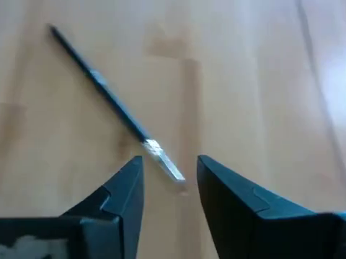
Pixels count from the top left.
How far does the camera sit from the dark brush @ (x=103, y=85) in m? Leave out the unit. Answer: 0.147
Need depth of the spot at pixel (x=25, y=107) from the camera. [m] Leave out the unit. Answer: 0.133
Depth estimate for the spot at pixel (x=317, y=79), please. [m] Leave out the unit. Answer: 0.185
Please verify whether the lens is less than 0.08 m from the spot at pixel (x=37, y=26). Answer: No
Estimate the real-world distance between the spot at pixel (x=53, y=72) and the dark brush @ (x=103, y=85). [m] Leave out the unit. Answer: 0.033
